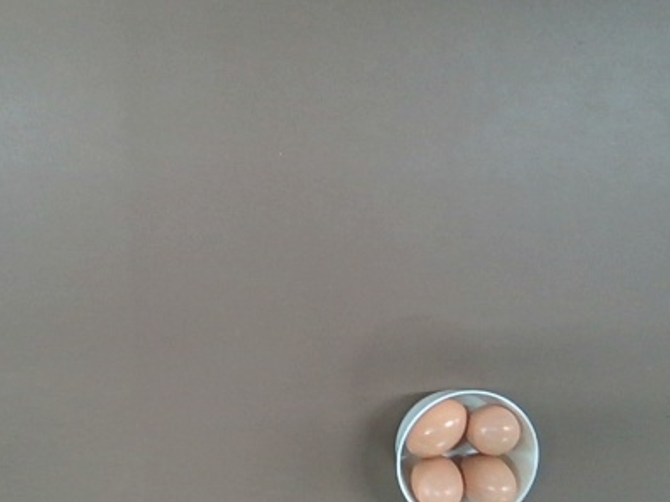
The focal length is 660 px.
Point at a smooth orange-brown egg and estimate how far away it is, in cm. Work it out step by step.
Position in the image: (438, 429)
Edge pixels: (414, 454), (463, 405)
Apparent size = √((463 - 414)² + (454 - 405)²) = 69 px
Actual size ≈ 5.8 cm
Distance = focal length · actual size / apparent size = 660 · 5.8 / 69 = 55.5 cm
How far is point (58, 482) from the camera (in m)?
0.568
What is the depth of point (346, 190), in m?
0.548
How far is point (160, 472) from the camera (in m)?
0.571
